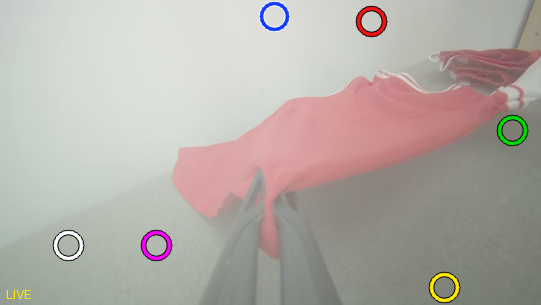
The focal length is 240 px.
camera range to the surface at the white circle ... 25.2 cm.
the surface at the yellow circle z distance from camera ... 16.2 cm.
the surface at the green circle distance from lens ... 28.5 cm.
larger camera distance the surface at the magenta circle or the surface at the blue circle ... The surface at the blue circle.
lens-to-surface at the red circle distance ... 60.4 cm.
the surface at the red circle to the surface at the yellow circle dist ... 62.7 cm.
